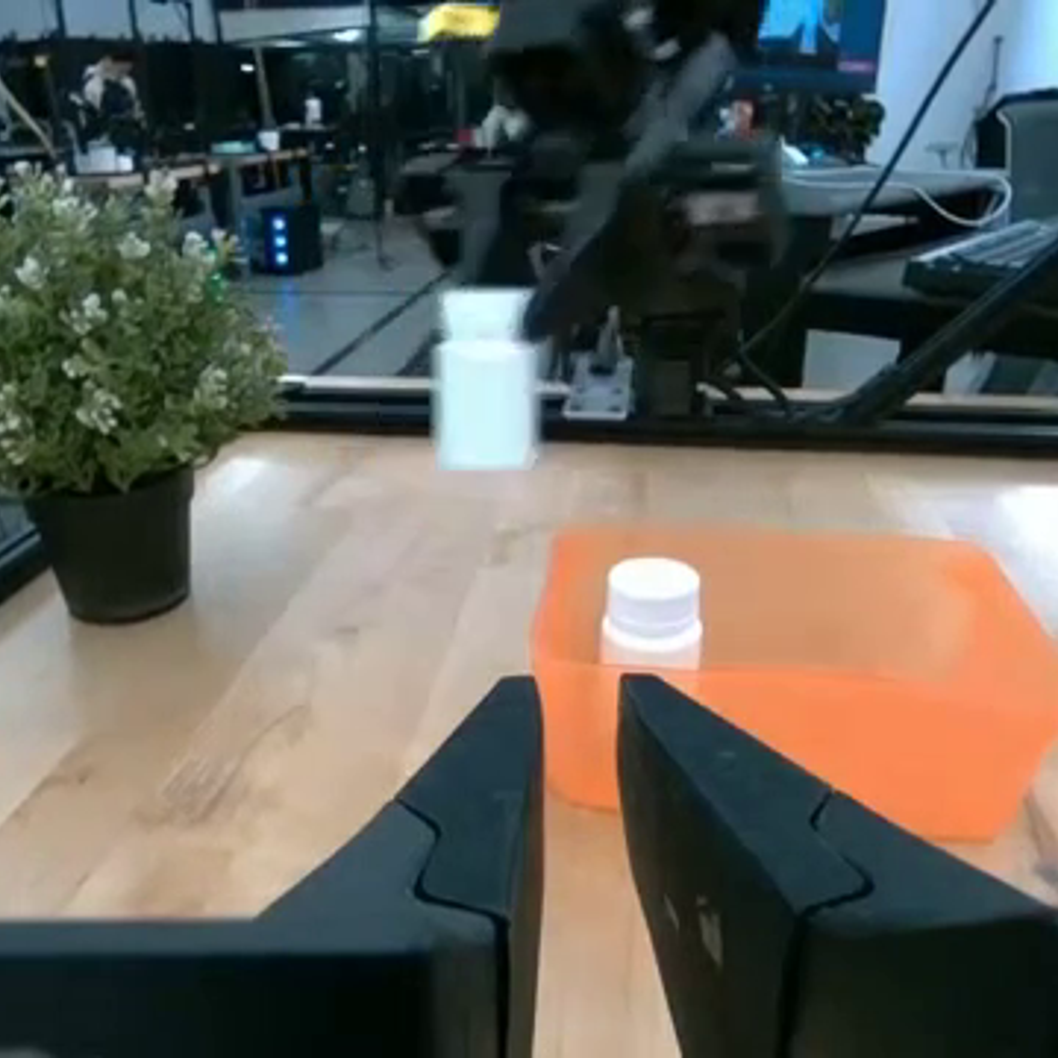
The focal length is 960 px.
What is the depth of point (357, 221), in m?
4.275
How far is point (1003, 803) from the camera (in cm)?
32.4
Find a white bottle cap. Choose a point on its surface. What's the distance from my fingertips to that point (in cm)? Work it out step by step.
Where the fingertips would meet: pixel (572, 706), depth ~ 11.0 cm
White bottle cap: pixel (648, 583), depth ~ 36.4 cm
Ahead = object depth - fingertip depth = 36.4 - 11.0 = 25.4 cm
Right of the fingertips ~ 5.2 cm
Down from the fingertips ~ -0.3 cm
Straight-line distance = sqrt(ahead**2 + right**2 + down**2) = sqrt(25.4**2 + 5.2**2 + (-0.3)**2) = 25.9 cm
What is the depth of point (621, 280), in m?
0.391
